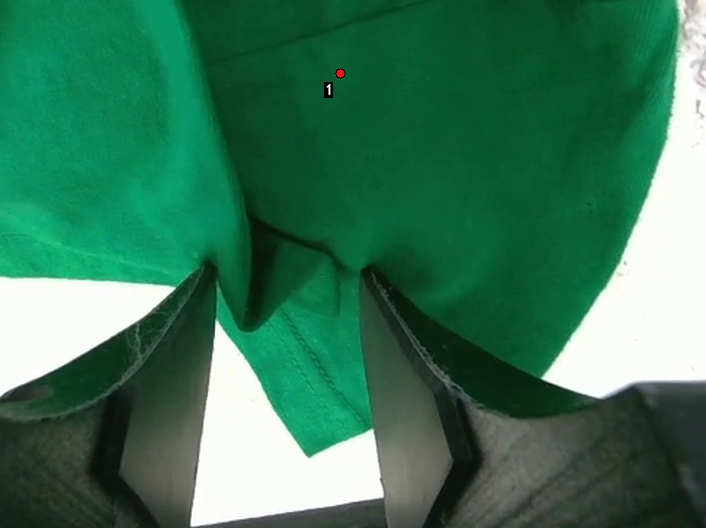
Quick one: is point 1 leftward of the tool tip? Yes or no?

no

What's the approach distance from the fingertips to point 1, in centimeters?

2.1

